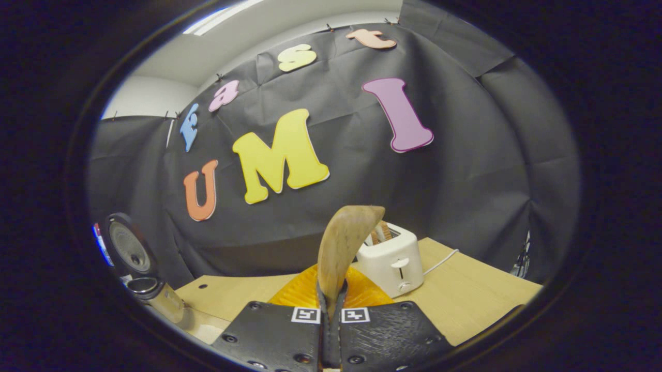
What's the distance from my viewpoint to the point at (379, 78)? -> 0.450 m
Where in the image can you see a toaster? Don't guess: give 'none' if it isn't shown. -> (389, 258)
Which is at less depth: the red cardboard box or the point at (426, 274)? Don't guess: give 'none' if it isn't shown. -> none
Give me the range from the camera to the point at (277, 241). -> 0.591 m
